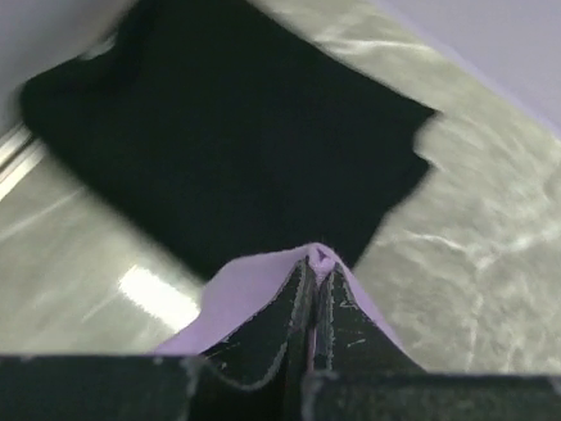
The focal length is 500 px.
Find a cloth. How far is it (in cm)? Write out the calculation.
Position in the image: (231, 139)
Edge pixels: (114, 33), (371, 236)
Span in the image = sqrt((371 - 114)**2 + (236 - 33)**2) = 328 px
Physical span ~ 23.0 cm
Distance = focal length * physical span / span in the image = 500 * 23.0 / 328 = 35.1 cm
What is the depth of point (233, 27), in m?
0.379
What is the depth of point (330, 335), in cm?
9.0
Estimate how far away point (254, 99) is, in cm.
37.1
